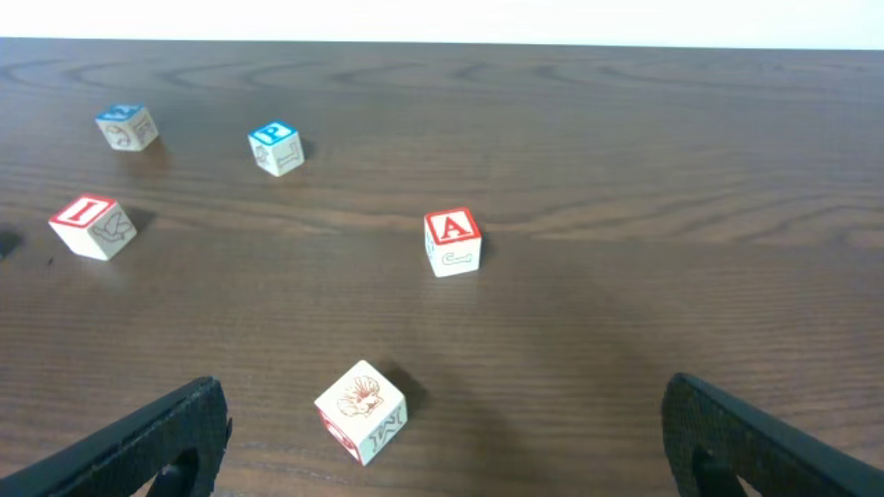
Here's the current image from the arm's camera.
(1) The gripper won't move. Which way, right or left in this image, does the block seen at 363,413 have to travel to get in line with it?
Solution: right
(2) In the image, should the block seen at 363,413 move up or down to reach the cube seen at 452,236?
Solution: up
